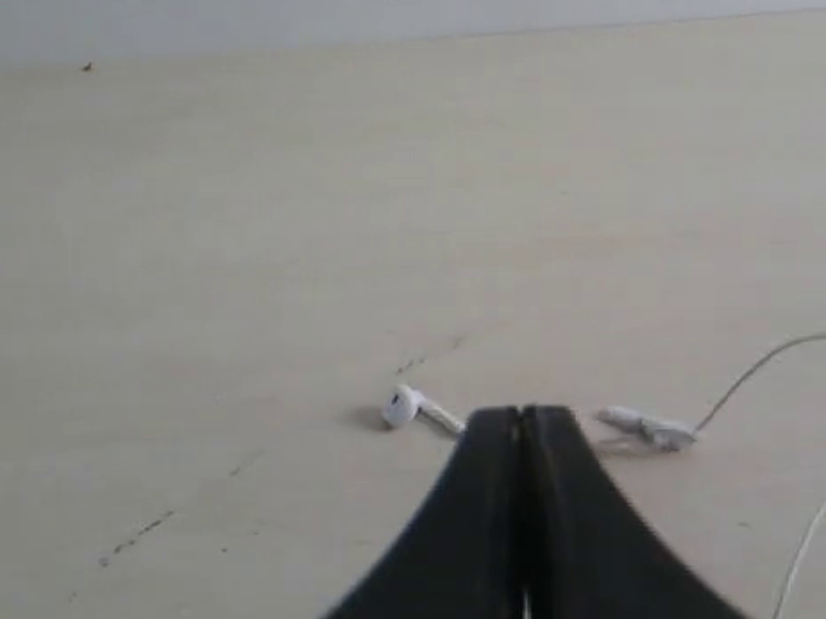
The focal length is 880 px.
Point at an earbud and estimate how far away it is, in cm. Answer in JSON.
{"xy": [662, 433], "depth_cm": 34.3}
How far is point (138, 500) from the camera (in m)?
0.331
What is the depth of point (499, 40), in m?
0.666
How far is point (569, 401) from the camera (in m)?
0.359
